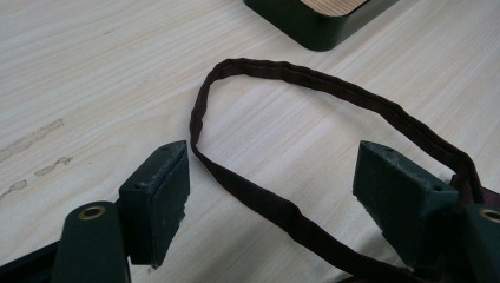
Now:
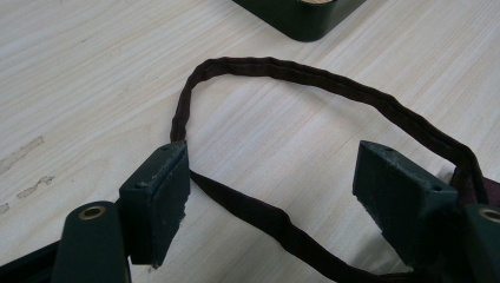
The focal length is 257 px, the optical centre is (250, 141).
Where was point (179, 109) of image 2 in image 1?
[198, 102]
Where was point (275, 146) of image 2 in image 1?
[286, 144]
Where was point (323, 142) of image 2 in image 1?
[331, 143]
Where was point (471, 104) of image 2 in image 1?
[467, 119]
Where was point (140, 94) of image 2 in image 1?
[159, 87]
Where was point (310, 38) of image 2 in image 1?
[321, 48]
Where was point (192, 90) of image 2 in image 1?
[210, 86]
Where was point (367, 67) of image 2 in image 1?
[373, 79]
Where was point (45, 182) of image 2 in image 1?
[63, 162]
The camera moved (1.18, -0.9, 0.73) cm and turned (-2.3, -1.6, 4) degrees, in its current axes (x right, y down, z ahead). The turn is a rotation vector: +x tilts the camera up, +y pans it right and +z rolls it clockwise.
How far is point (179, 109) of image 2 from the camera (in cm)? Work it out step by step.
Same point in image 1: (198, 102)
Lens distortion: small
Corrected for the turn = (198, 102) rotated by (2.3, 1.6, -4) degrees = (202, 95)
Shift in x = 202 − 179 = 23 px
Pixels from centre = 202 − 250 = -48 px
Depth = (focal length × move right − pixels from centre × move ahead) / shift = (257 × 1.18 − (-48) × 0.73) / 23 = (303.26 − (-35.04)) / 23 = 338.3 / 23 = 14.7 cm
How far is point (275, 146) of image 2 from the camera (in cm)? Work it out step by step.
Same point in image 1: (286, 144)
Lens distortion: small
Corrected for the turn = (286, 144) rotated by (2.3, 1.6, -4) degrees = (293, 131)
Shift in x = 293 − 275 = 18 px
Pixels from centre = 293 − 250 = 43 px
Depth = (focal length × move right − pixels from centre × move ahead) / shift = (257 × 1.18 − 43 × 0.73) / 18 = (303.26 − 31.39) / 18 = 271.87 / 18 = 15.1 cm
